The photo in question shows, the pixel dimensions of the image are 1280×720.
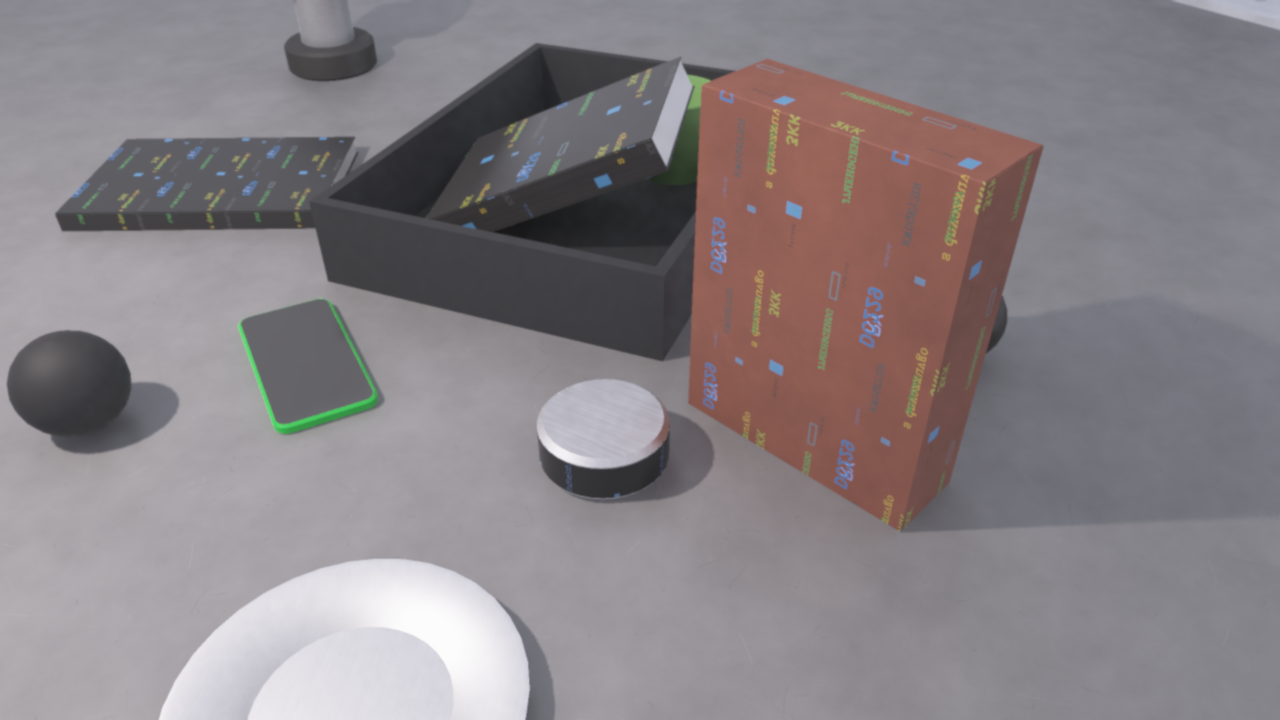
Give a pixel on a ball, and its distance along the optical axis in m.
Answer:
[69, 383], 0.594 m

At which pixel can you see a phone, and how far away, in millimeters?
(306, 366), 685 millimeters

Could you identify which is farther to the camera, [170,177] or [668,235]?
[170,177]

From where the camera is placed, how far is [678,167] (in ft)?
2.99

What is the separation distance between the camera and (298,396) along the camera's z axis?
65.7cm

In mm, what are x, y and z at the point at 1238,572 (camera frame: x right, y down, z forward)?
(346, 123, 544)

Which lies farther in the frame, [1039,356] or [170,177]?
[170,177]

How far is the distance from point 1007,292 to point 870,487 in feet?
0.98

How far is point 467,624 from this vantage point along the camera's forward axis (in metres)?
0.50

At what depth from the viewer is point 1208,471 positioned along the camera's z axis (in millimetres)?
611

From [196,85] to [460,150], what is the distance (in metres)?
0.44

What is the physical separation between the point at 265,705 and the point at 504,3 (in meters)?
1.17

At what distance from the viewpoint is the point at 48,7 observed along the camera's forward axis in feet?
4.54

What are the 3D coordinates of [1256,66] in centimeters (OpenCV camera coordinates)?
(78.3, -37.3, 119.6)

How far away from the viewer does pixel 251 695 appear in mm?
474

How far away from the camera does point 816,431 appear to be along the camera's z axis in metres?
0.58

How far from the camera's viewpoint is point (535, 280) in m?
0.70

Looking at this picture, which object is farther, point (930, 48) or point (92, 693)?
point (930, 48)

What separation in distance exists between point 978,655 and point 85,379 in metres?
0.56
